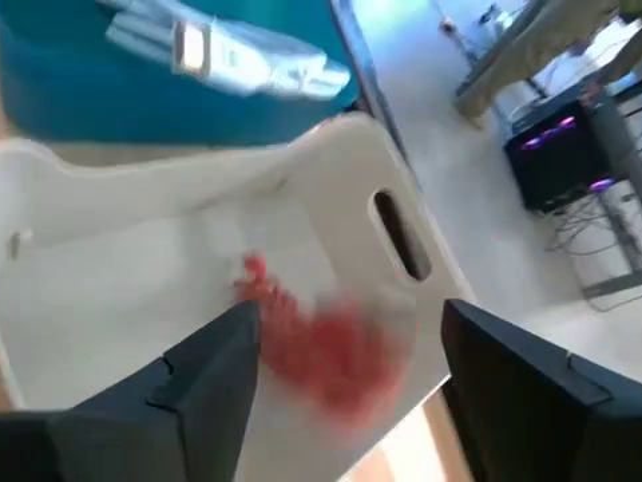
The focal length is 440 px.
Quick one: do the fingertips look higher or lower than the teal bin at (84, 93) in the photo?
The fingertips are lower in the photo.

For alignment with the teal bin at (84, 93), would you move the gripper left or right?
That's left.

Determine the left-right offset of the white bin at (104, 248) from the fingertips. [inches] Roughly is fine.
4 in to the left or so.

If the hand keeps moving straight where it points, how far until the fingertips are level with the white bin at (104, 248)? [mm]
Approx. 92 mm.

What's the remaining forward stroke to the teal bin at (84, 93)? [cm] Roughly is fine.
Still 9 cm.

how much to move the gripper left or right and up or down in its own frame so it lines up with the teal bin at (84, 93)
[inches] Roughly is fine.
The gripper should go 4 in to the left and 2 in up.

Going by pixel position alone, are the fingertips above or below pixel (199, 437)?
The fingertips appear above pixel (199, 437) in the photo.

